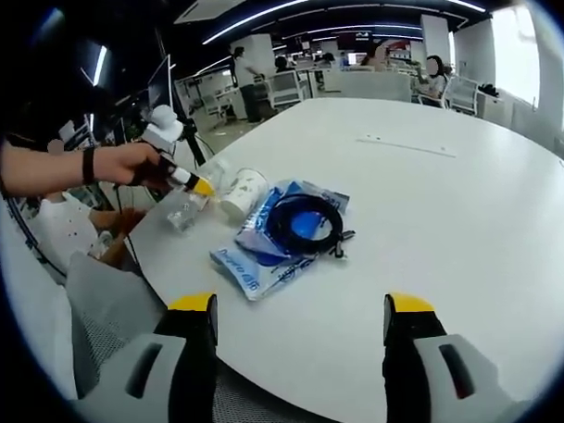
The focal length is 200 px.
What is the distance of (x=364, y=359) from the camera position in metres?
0.15

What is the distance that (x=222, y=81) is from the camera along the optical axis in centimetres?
375.7

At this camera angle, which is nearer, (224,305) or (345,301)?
(345,301)

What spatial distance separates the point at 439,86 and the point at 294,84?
2.00 meters

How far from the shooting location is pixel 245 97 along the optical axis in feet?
11.09

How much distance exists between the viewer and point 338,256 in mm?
234

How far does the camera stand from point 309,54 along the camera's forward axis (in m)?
2.64

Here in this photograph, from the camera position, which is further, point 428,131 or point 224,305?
point 428,131

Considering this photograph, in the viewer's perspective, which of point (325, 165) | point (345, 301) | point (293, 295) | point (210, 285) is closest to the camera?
point (345, 301)

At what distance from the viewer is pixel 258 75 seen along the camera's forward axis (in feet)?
10.51

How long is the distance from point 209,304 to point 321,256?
19.4 centimetres

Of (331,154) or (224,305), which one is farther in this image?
(331,154)

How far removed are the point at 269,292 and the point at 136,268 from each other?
320 millimetres

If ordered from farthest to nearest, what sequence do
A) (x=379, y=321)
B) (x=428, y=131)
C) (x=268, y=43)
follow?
1. (x=268, y=43)
2. (x=428, y=131)
3. (x=379, y=321)

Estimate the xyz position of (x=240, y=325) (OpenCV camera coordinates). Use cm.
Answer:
(-5.4, 14.2, 21.1)

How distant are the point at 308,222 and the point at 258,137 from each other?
496 millimetres

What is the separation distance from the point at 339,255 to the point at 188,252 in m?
0.26

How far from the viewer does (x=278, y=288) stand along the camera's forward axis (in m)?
0.24

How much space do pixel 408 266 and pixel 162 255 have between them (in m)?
0.43

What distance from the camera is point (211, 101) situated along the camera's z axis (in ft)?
13.10

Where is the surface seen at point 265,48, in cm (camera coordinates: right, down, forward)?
(-42.1, -342.8, 305.9)

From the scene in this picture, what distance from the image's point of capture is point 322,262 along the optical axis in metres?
0.25

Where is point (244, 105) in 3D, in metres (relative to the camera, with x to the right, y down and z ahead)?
(-0.780, -2.133, 3.518)
